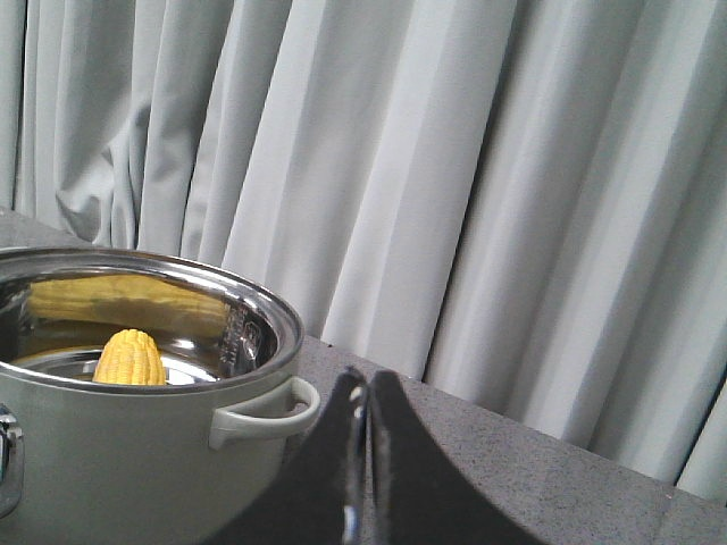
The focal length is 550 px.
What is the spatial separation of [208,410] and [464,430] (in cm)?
37.2

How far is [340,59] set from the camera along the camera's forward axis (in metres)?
0.705

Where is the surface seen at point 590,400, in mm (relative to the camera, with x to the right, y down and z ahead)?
(256, 161, 645)

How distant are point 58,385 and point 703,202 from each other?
2.006 ft

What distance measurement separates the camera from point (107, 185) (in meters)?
0.894

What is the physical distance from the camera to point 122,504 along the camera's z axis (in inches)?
11.85

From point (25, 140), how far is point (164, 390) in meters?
0.837

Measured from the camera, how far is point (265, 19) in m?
0.739

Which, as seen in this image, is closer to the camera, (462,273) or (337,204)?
(462,273)

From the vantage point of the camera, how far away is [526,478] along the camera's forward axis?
0.552 m

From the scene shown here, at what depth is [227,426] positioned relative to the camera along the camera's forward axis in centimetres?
31.3

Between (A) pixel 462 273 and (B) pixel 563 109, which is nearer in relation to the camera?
(B) pixel 563 109

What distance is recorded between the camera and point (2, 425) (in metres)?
0.284

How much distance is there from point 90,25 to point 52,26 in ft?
0.217

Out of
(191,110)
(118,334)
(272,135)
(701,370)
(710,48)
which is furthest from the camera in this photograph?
(191,110)

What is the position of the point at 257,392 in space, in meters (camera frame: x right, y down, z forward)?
(-0.068, 0.081, 0.341)

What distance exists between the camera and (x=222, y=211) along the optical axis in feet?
2.636
